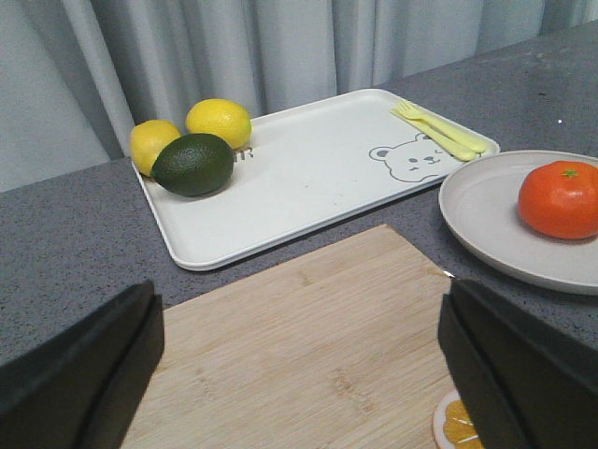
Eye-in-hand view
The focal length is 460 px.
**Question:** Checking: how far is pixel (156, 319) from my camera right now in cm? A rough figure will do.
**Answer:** 12 cm

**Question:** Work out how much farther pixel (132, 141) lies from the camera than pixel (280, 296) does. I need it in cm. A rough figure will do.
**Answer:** 19 cm

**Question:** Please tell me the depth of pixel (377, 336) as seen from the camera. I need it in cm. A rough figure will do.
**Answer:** 32 cm

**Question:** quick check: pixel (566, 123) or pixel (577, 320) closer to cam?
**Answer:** pixel (577, 320)

